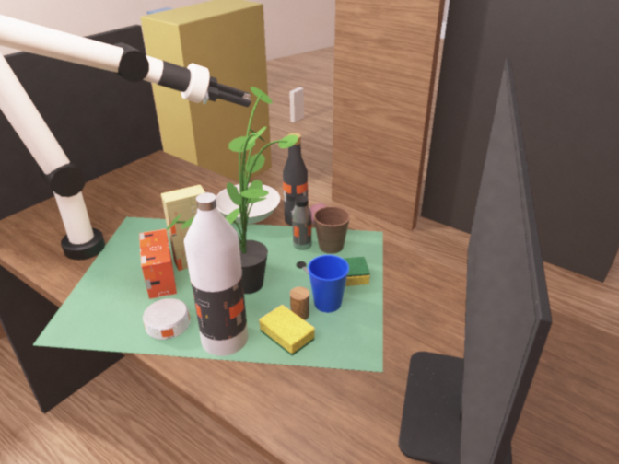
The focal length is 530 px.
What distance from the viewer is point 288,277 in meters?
1.17

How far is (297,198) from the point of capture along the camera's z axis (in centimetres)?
119.6

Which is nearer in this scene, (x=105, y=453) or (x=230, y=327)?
(x=230, y=327)

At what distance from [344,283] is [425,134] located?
1.38 m

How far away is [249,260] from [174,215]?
184mm

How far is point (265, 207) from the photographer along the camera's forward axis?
138.9 cm

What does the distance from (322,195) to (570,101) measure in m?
1.26

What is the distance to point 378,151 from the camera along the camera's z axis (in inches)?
95.13

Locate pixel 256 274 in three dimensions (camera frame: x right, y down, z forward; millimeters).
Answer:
(-108, 88, 1090)

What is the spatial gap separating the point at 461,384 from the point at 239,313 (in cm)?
40.4

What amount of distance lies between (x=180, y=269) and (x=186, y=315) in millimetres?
186

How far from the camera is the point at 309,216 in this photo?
1.20 m

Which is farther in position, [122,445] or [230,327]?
[122,445]

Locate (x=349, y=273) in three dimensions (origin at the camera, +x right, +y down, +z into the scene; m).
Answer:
(0.084, 0.089, 1.124)

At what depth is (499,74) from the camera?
2061 millimetres

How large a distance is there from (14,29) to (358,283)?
2.654 ft

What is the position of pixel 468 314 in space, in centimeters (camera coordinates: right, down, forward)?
(25.5, 13.3, 85.1)

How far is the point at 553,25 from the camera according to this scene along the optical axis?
1867mm

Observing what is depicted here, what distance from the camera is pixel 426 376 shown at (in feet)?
3.04

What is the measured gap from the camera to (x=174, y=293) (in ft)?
3.68
